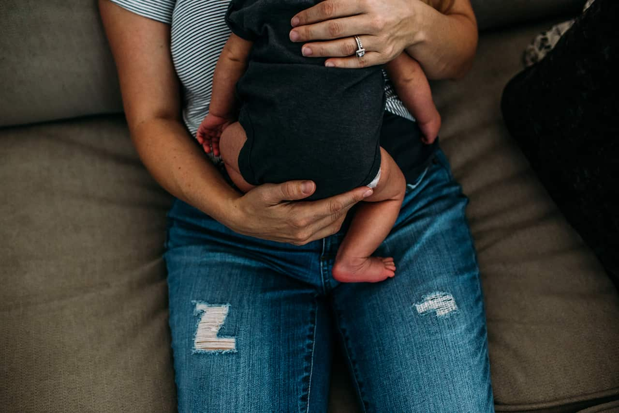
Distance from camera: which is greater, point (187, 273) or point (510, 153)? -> Point (510, 153).
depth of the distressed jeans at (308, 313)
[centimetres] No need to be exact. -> 71 centimeters.
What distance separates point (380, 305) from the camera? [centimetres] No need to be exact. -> 69 centimeters.
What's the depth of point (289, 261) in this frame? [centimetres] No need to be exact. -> 72 centimeters.
